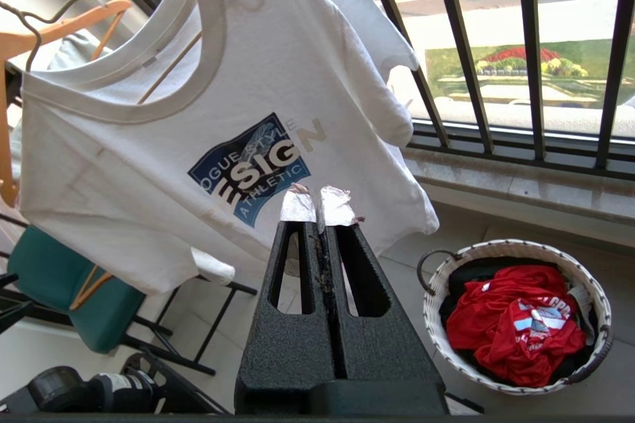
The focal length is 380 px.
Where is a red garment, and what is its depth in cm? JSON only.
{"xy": [515, 322], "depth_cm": 84.1}
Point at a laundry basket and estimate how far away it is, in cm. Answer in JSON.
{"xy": [433, 328], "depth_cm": 97.0}
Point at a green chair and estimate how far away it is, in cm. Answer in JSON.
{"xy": [69, 294], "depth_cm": 133.2}
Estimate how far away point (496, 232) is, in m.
1.26
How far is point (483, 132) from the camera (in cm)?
101.4
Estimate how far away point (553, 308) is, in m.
0.84
